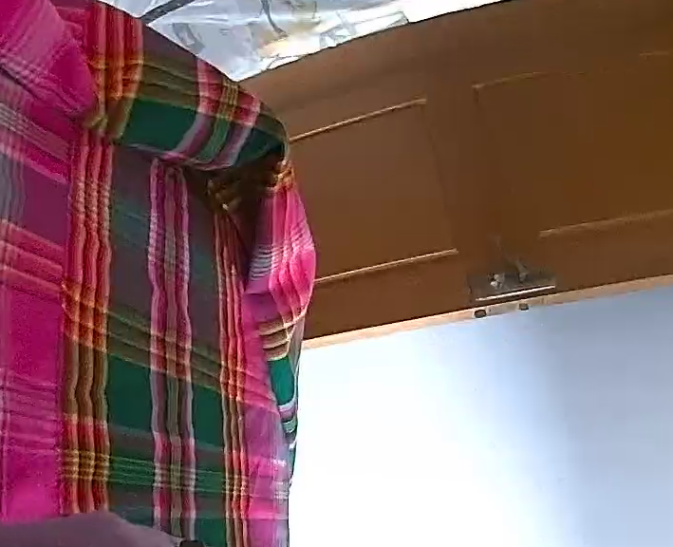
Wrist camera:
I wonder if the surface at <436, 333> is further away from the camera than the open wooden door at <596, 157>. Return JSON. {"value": true}
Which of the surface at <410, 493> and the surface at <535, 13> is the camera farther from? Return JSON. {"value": "surface at <535, 13>"}
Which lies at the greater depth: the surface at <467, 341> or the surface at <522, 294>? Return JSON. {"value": "surface at <467, 341>"}
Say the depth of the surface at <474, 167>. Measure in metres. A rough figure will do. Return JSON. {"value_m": 1.4}
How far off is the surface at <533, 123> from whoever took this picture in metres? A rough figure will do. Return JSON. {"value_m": 1.4}
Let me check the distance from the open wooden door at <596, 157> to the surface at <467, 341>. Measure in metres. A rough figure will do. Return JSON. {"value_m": 0.6}
